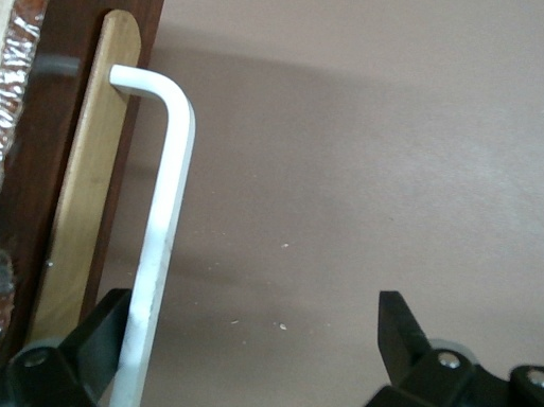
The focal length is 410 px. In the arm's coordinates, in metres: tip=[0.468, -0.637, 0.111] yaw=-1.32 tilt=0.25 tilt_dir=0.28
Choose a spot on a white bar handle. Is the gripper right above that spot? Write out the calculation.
White bar handle: at (133, 81)
Spot straight below the gripper: (270, 275)
Error right in the image ≈ -0.038 m
Error up in the image ≈ 0.084 m
Image right, in the arm's axes = (cos(yaw), sin(yaw)) = (cos(-1.32), sin(-1.32)) = (0.248, -0.969)
Image up, in the arm's axes = (-sin(yaw), cos(yaw)) = (0.969, 0.248)
Move = error right * image right + error up * image up = -0.038 * (0.248, -0.969) + 0.084 * (0.969, 0.248) = (0.072, 0.058) m
Goal = tip + move = (0.468, -0.637) + (0.072, 0.058) = (0.540, -0.579) m
Distance to move = sqrt(0.072^2 + 0.058^2) = 0.092 m
Lined up (within 0.02 m)? 0.092 >= 0.02, so no
